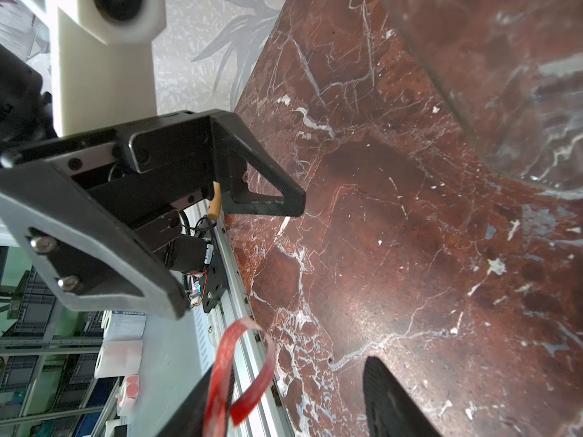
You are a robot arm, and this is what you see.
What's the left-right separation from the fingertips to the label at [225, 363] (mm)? Left by 25 mm
